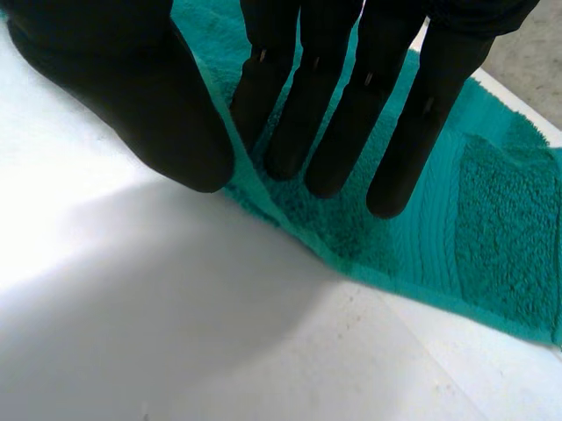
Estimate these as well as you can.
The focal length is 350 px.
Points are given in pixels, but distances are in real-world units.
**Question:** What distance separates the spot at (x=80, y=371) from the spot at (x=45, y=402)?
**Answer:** Best guess: 0.9 cm.

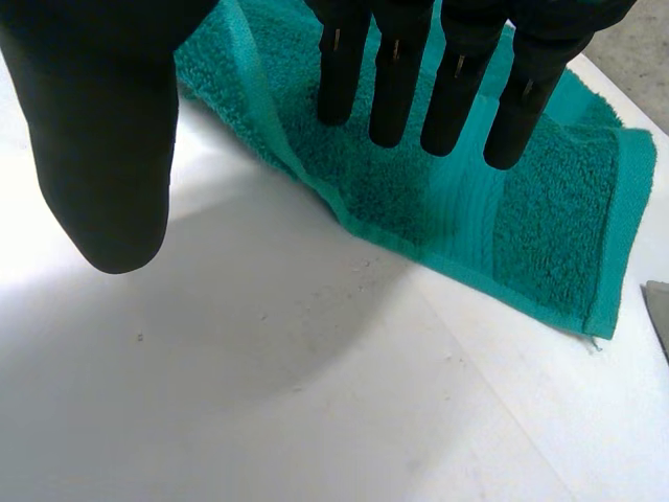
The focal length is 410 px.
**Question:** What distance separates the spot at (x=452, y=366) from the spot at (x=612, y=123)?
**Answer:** Best guess: 23.2 cm.

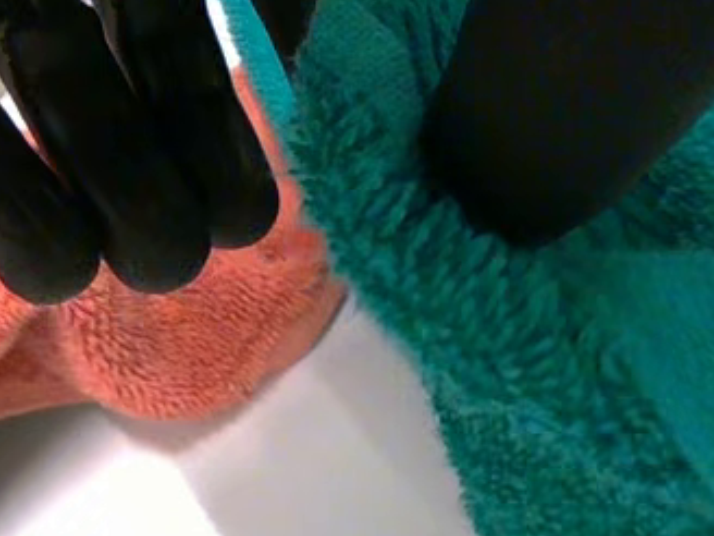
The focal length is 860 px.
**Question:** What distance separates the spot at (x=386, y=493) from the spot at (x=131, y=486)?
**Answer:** Best guess: 7.8 cm.

